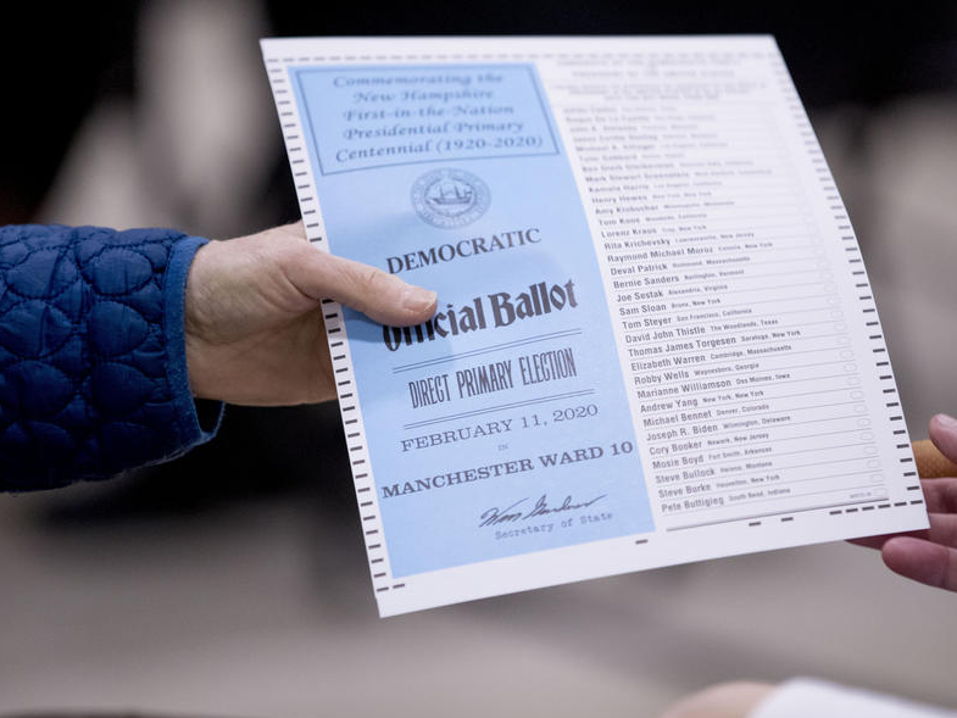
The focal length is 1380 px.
The ballot paper at (589,309) has a width of ten inches.
The estimated depth of the ballot paper at (589,309) from the camera is twenty-one inches.
